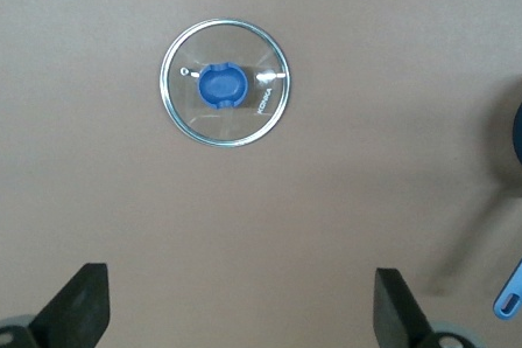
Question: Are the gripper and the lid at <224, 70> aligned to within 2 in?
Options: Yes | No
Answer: No

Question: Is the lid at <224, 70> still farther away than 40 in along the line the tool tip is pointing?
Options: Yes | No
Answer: No

